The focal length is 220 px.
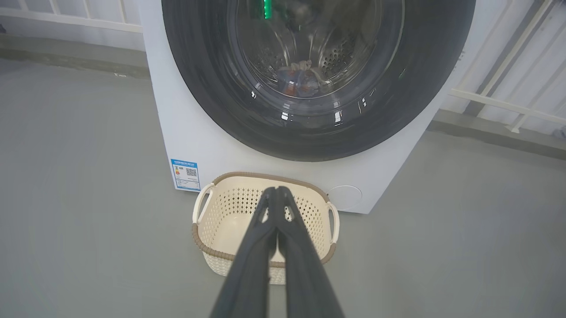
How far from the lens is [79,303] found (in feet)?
1.246

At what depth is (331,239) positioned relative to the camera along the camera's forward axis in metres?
0.442

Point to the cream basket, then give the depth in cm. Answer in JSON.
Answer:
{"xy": [212, 252], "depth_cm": 36.7}

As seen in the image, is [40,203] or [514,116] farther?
[514,116]

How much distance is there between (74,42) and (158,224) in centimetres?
124.2

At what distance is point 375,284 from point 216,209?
0.414 meters

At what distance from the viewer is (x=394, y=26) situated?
352 millimetres

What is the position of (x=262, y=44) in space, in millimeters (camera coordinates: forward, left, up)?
(416, 37, 213)

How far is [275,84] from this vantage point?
450mm

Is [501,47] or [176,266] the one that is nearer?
[176,266]

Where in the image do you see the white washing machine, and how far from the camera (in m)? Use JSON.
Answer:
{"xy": [194, 145], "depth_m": 0.507}

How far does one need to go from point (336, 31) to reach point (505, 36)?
137.2 cm

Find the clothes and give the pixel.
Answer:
(300,81)

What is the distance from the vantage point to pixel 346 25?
0.397 metres

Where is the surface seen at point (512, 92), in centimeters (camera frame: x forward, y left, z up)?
(127.9, -145.2, 39.4)

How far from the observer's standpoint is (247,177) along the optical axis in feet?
1.763

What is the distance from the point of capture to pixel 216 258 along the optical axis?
376mm

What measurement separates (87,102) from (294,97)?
899mm

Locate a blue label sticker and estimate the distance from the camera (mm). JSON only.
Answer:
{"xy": [185, 174], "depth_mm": 565}

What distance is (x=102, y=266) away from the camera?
0.436m

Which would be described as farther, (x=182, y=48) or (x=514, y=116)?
(x=514, y=116)
